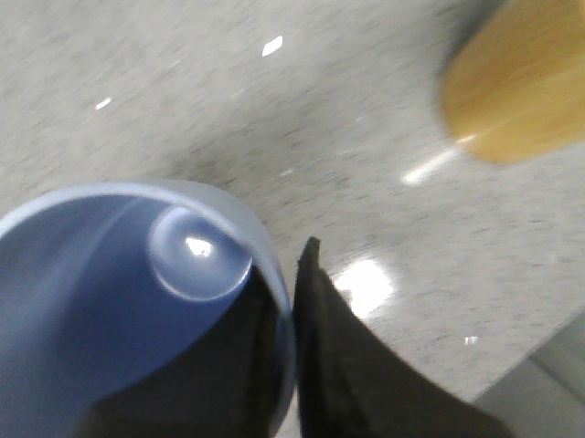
**Question:** how far away is the cup at [101, 292] from the camera in this shot
**Answer:** 156 millimetres.

**Question:** how far away is the surface at [460, 49] from the camera in this shot
**Answer:** 281 millimetres.

**Question:** how far away is the surface at [316, 337] from the camera in this shot
**Answer:** 85 millimetres.

**Question:** how far away is the surface at [186, 70] from the camera in this shot
**Answer:** 277 millimetres.

**Question:** how far away is the surface at [52, 412] from the camera in this shot
**Answer:** 120 millimetres.

